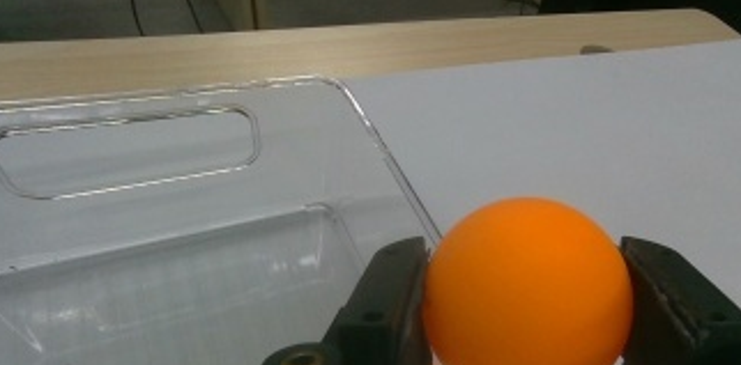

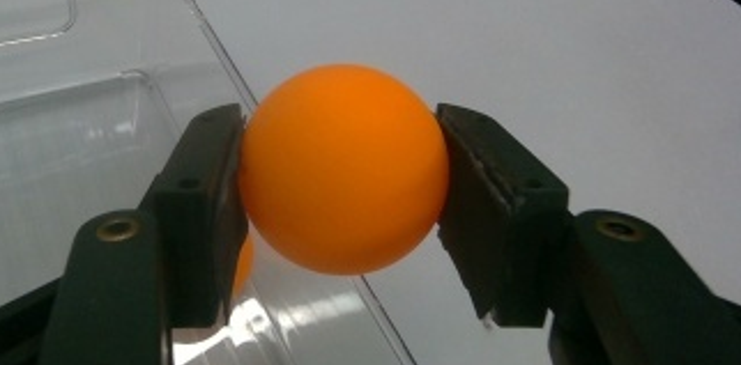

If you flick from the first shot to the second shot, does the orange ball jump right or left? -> Left.
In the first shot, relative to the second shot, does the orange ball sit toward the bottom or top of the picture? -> Bottom.
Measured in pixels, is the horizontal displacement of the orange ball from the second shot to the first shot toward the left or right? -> Right.
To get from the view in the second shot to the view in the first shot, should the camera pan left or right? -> Left.
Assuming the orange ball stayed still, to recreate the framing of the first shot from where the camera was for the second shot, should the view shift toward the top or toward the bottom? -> Toward the top.
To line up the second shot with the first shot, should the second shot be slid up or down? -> Down.
